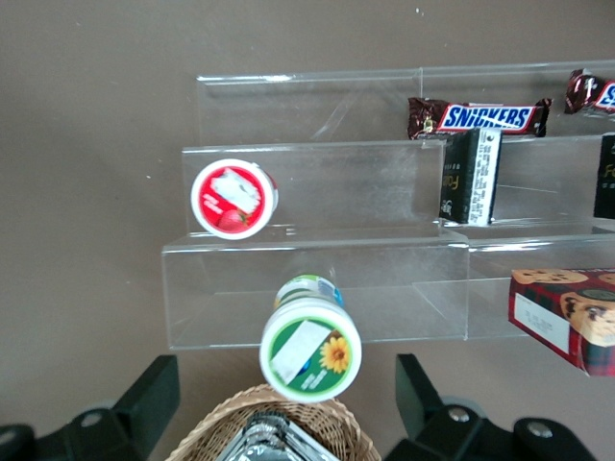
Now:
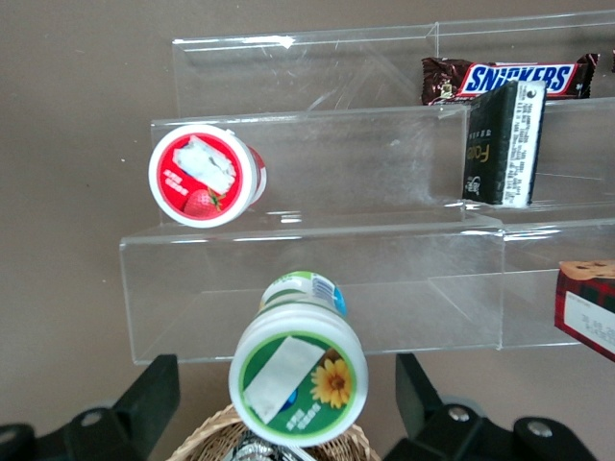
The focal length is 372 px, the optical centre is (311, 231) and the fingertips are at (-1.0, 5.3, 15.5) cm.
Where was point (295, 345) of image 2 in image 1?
[309, 326]
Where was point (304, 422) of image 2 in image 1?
[314, 383]
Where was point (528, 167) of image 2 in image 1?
[489, 195]
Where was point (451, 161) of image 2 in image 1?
[430, 186]
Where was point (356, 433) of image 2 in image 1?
[348, 417]
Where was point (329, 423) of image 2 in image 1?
[332, 384]
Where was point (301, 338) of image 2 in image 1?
[314, 322]
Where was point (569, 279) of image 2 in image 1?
[518, 284]
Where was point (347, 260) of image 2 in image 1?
[344, 267]
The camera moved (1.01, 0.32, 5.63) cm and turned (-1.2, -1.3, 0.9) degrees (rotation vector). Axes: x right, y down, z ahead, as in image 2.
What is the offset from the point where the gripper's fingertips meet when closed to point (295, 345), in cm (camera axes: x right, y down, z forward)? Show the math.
Same point in image 1: (309, 326)
Lens distortion: small
Without the rotation = (309, 326) rotated by (1.2, 1.3, -0.9) degrees = (319, 318)
Disparity in y = 318 - 345 = -27 px
Pixels from centre = 318 - 231 = 87 px
Depth = (focal length * move down - pixels from centre * move ahead) / disparity = (372 * 0.32 - 87 * 5.63) / (-27) = (119.04 - 489.81) / (-27) = -370.77 / (-27) = 13.7 cm
Right of the camera = (x - centre x) * depth / focal length = (295 - 311) * 13.7 / 372 = -0.6 cm
Down from the camera = (y - centre y) * depth / focal length = (345 - 231) * 13.7 / 372 = 4.2 cm
From the fingertips = (right, down, depth) - fingertips = (-0.6, 4.2, 13.7) - (-1.0, 5.3, 15.5) = (0.4, -1.1, -1.8) cm
Is that point where the fingertips would close? maybe
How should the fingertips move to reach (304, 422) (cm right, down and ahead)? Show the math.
Same point in image 1: (314, 383)
Lens distortion: small
Without the rotation = (314, 383) rotated by (1.2, 1.3, -0.9) degrees = (325, 374)
Disparity in y = 374 - 422 = -48 px
Pixels from centre = 374 - 231 = 143 px
Depth = (focal length * move down - pixels from centre * move ahead) / disparity = (372 * 0.32 - 143 * 5.63) / (-48) = (119.04 - 805.09) / (-48) = -686.05 / (-48) = 14.3 cm
Right of the camera = (x - centre x) * depth / focal length = (304 - 311) * 14.3 / 372 = -0.3 cm
Down from the camera = (y - centre y) * depth / focal length = (422 - 231) * 14.3 / 372 = 7.3 cm
From the fingertips = (right, down, depth) - fingertips = (-0.3, 7.3, 14.3) - (-1.0, 5.3, 15.5) = (0.7, 2.0, -1.2) cm
Is that point where the fingertips would close? no
